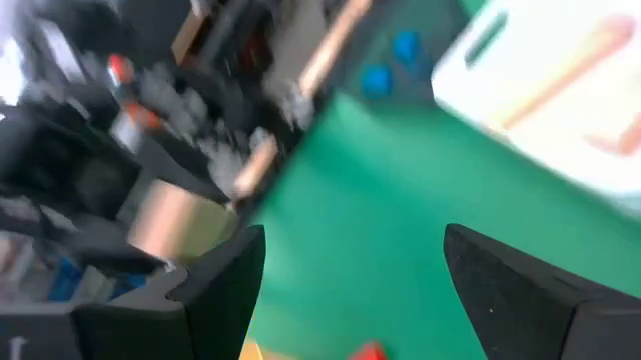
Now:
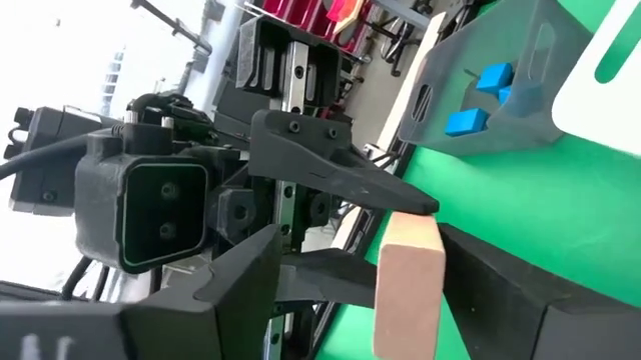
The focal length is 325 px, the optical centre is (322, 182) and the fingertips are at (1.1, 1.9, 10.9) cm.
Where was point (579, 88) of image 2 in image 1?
[453, 67]
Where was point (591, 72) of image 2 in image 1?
[462, 56]
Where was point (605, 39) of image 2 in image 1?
[473, 32]
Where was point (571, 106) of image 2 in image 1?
[447, 81]
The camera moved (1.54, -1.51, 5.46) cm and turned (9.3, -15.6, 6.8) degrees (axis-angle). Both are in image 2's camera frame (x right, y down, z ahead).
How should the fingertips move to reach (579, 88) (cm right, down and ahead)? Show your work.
Same point in image 1: (453, 67)
Lens distortion: small
Without the rotation = (453, 67) rotated by (-9.3, 15.6, -6.8) degrees = (547, 89)
Parallax in x = 547 − 579 = -32 px
Pixels from centre = 547 − 322 = 225 px
Depth = (focal length × move right − pixels from centre × move ahead) ÷ parallax = (325 × 1.54 − 225 × 5.46) ÷ (-32) = (500.5 − 1228.5) ÷ (-32) = -728 ÷ (-32) = 22.8 cm
Right of the camera ≈ 18.3 cm
Down from the camera ≈ -6.7 cm
From the fingertips = (right, down, depth) − fingertips = (18.3, -6.7, 22.8) − (1.1, 1.9, 10.9) = (17.2, -8.6, 11.9) cm
Between the fingers? no
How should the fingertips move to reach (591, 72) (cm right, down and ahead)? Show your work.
Same point in image 1: (462, 56)
Lens distortion: small
Without the rotation = (462, 56) rotated by (-9.3, 15.6, -6.8) degrees = (556, 76)
Parallax in x = 556 − 591 = -35 px
Pixels from centre = 556 − 322 = 234 px
Depth = (focal length × move right − pixels from centre × move ahead) ÷ parallax = (325 × 1.54 − 234 × 5.46) ÷ (-35) = (500.5 − 1277.64) ÷ (-35) = -777.14 ÷ (-35) = 22.2 cm
Right of the camera ≈ 18.7 cm
Down from the camera ≈ -7.7 cm
From the fingertips = (right, down, depth) − fingertips = (18.7, -7.7, 22.2) − (1.1, 1.9, 10.9) = (17.6, -9.6, 11.3) cm
Between the fingers? no
